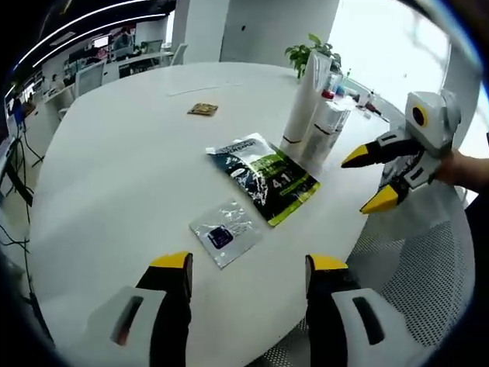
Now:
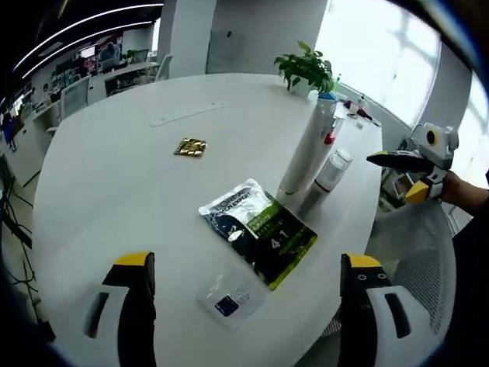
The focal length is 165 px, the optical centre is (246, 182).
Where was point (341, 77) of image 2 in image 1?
[351, 72]
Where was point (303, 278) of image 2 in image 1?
[305, 221]
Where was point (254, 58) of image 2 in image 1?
[268, 52]
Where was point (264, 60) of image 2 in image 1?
[276, 53]
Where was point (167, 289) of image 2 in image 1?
[161, 216]
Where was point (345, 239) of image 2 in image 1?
[351, 193]
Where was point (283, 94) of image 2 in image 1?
[293, 81]
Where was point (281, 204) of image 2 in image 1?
[284, 153]
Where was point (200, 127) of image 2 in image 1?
[213, 97]
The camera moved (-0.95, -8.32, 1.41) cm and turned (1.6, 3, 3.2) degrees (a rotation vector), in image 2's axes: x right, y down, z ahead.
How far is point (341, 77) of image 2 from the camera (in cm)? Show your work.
Same point in image 1: (351, 72)
Lens distortion: too large to triangulate
Depth: about 167.5 cm
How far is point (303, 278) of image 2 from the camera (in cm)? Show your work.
Same point in image 1: (305, 221)
Lens distortion: too large to triangulate
Depth: about 19.6 cm
